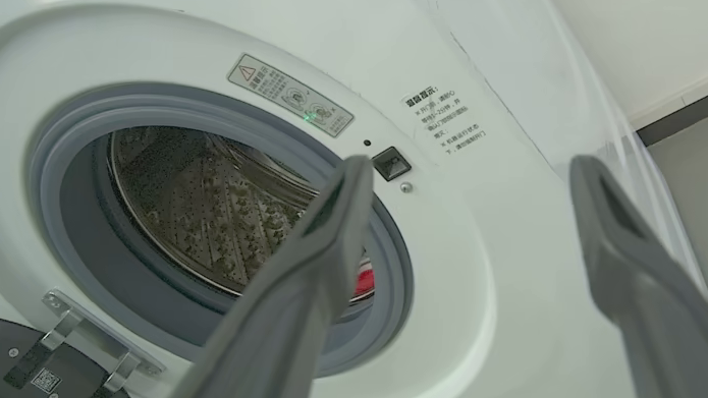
Q1. How far does the camera sit from the point at <697, 236> in centimeters? No need to be exact. Leave out the unit.
A1. 69

Q2. Estimate the distance from the camera to the point at <375, 100>. [centimeters] No need to be exact. Leave out the unit.
A2. 31

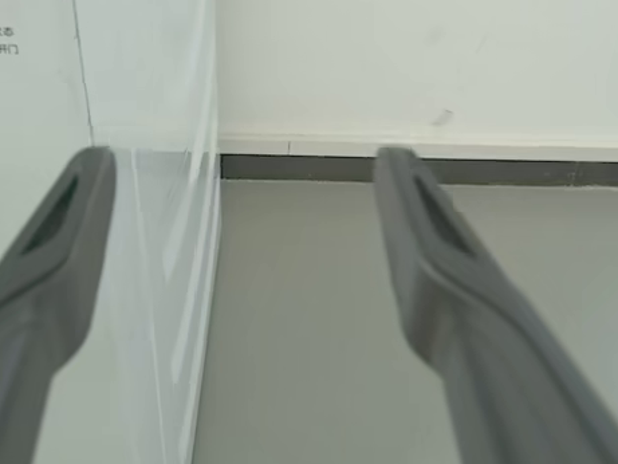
Q3. How far does the camera sit from the point at <571, 317> in centimeters? No need to be exact. Leave out the unit.
A3. 81

Q4. Estimate the distance from the camera to the point at <317, 211>. [centimeters] No need to be exact. Leave out the unit.
A4. 93

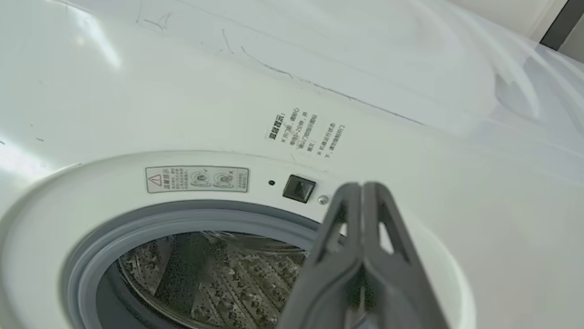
Q5. How far does the camera sit from the point at <445, 163> in centimeters? No need to be exact. Leave out the unit.
A5. 32

Q6. Estimate the distance from the camera to the point at <60, 85>. [centimeters] No need to be exact. Leave out the unit.
A6. 31

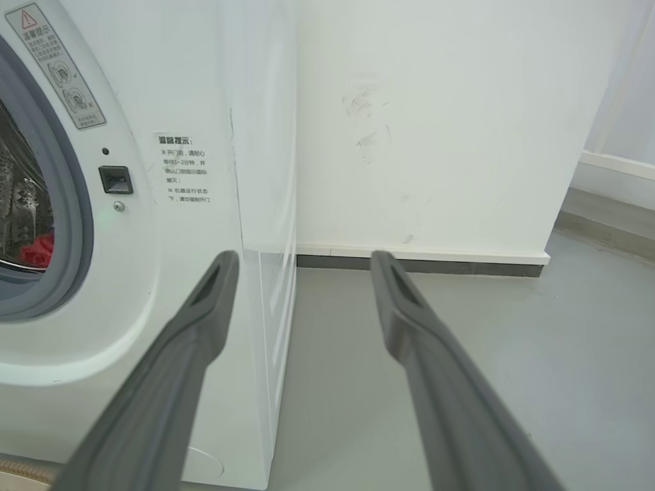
Q7. How far does the camera sit from the point at <288, 41> in centimeters? No need to be exact. Leave out the unit.
A7. 50

Q8. Estimate the distance from the camera to the point at <596, 187>. [centimeters] No need to be exact. Leave out the unit.
A8. 136

